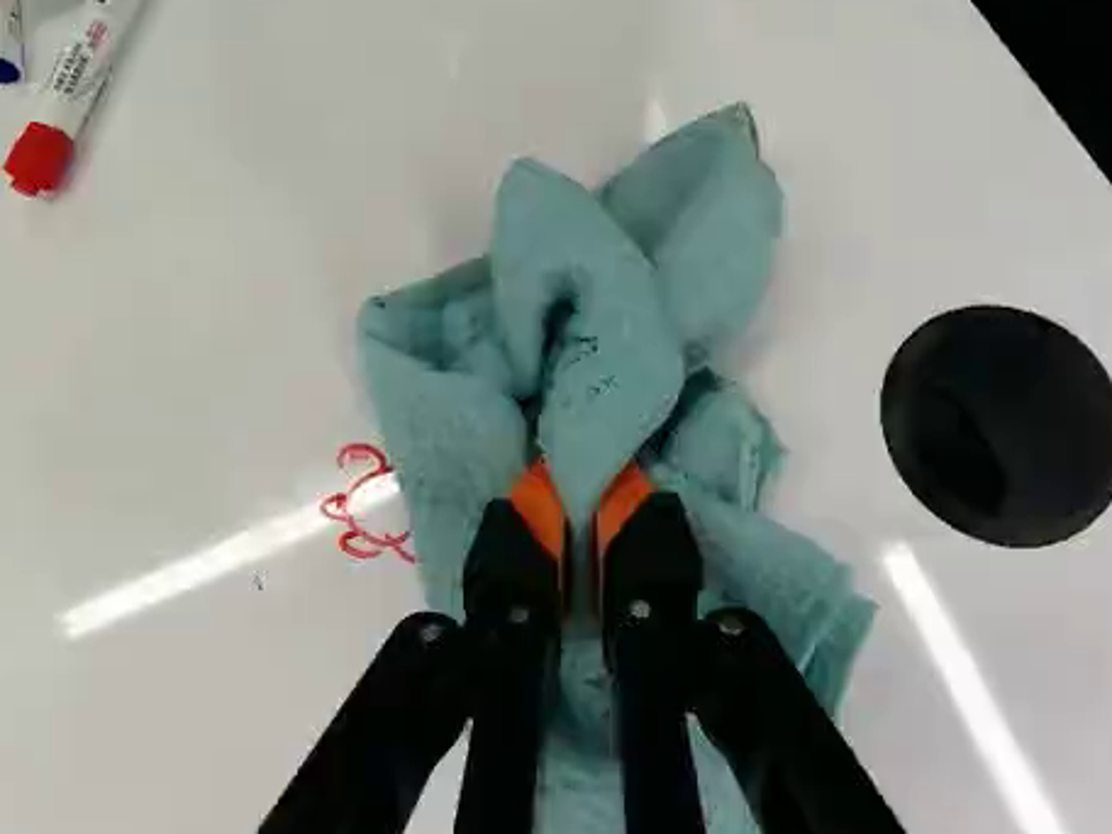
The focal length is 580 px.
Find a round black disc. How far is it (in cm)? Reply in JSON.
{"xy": [1001, 425], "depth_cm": 21.5}
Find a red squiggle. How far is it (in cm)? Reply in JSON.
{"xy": [369, 542], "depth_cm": 21.5}
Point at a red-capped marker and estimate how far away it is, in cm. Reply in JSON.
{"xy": [86, 64], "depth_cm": 25.0}
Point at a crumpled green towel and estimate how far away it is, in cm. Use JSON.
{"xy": [452, 415], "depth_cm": 18.3}
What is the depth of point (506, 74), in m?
0.256
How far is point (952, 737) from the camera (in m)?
0.194
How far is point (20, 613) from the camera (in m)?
0.213
